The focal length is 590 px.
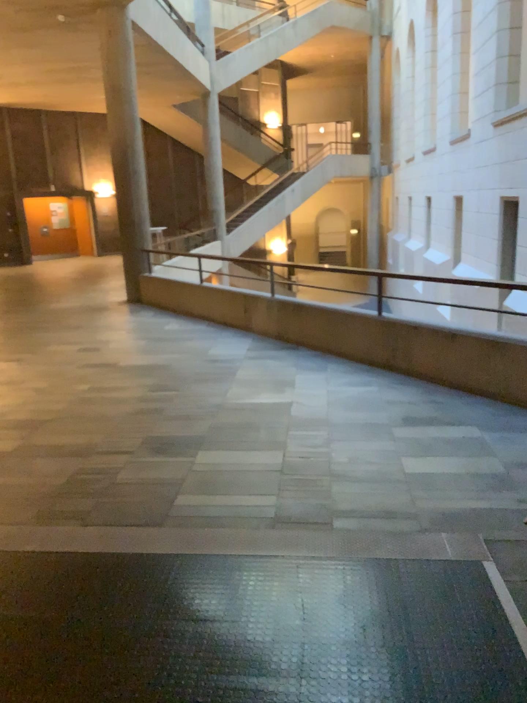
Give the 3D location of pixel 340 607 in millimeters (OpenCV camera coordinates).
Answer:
(316, 1066, 2385)

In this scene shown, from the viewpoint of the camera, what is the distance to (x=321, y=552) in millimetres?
2801

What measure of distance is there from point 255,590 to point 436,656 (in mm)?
776

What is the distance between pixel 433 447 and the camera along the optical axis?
12.9 feet

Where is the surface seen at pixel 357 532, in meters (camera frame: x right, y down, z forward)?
(0.48, 0.95, 2.96)

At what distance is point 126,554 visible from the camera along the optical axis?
112 inches

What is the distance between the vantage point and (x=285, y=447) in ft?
13.3

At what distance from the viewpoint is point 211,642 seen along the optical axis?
2207mm

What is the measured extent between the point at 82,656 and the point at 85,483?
1558mm

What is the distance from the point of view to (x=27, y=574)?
2715 millimetres

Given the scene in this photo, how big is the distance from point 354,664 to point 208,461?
1960mm

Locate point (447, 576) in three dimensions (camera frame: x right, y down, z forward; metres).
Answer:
(0.80, 1.01, 2.56)

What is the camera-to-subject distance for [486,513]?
3096mm

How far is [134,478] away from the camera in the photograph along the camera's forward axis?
12.1 ft

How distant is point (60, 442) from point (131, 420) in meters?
0.59

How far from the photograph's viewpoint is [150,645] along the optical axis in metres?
2.21

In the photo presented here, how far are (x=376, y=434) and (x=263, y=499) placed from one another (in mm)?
1200
